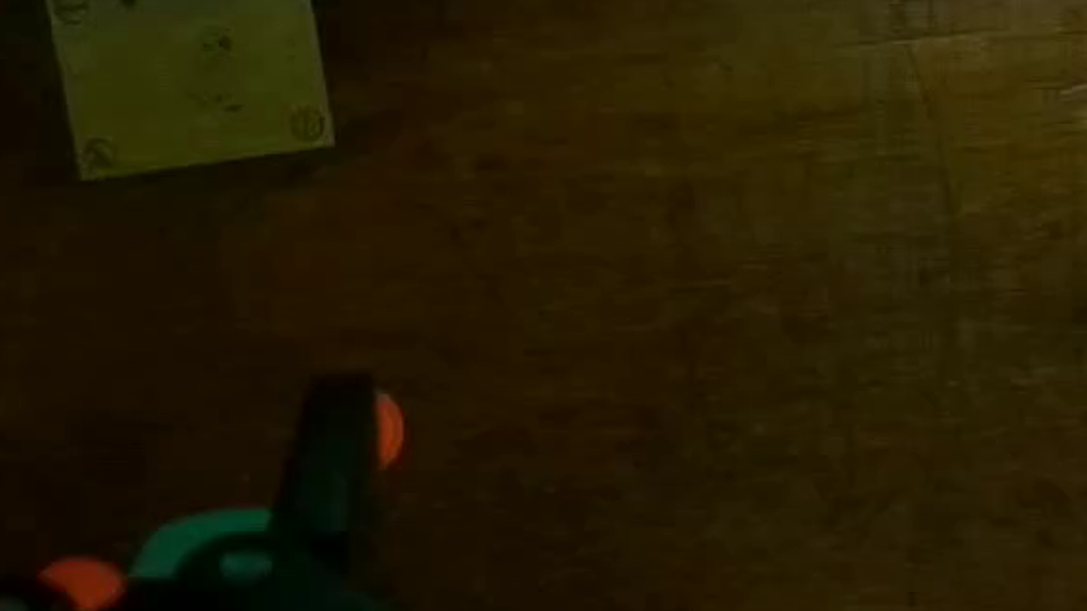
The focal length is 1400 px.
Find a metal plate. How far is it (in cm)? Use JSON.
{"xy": [189, 56], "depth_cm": 42.9}
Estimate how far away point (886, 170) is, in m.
0.447
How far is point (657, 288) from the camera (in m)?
0.453
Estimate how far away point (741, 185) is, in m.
0.447
